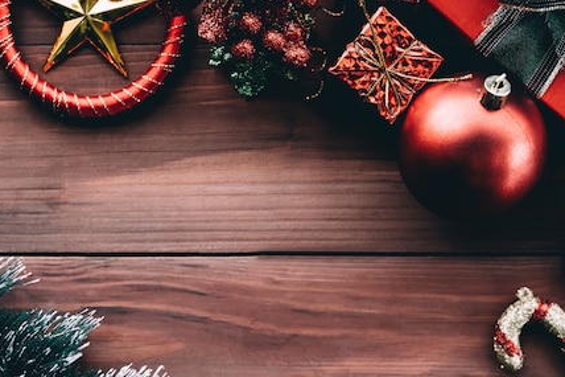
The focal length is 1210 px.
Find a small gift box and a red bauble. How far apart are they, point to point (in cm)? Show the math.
Small gift box: at (386, 64), depth ≈ 48.4 cm
Red bauble: at (471, 147), depth ≈ 45.7 cm
Gap in the image plane ≈ 4.6 cm
Depth gap = 48.4 - 45.7 = 2.7 cm
Distance = sqrt(gap in the image plane^2 + depth gap^2) = sqrt(4.6^2 + 2.7^2) = 5.3 cm
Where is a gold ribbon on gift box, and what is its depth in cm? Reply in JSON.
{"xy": [392, 70], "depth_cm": 48.4}
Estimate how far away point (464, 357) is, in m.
0.51
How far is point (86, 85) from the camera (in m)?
0.52
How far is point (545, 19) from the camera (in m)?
0.47
